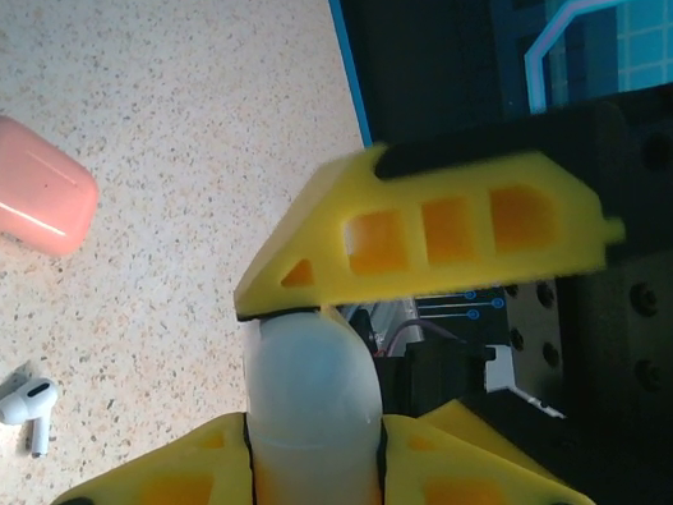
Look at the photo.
How far apart are the spot at x=483, y=152 and the spot at x=174, y=266 in real space, point to point in centimetres? ~25.0 centimetres
Depth estimate for the spot at x=567, y=164, please. Report lengths in centimetres. ~7.9 centimetres
Of the two, the spot at x=350, y=164 and the spot at x=113, y=466, which is closest to the camera? The spot at x=350, y=164
Distance of the white charging case at pixel x=310, y=394 from the lens in centimetres? ~7.0 centimetres
Can you estimate how far the spot at x=491, y=64 is from the white charging case at pixel x=310, y=394 in centimetres? ~63.0 centimetres
camera to the spot at x=81, y=68 longer than camera to the spot at x=174, y=266? (yes/no) No
What's the depth to the spot at x=483, y=152 in centimetres? ~8.0 centimetres
Could you estimate how far the spot at x=491, y=64 is from the camera in centimetres? ~61.7 centimetres
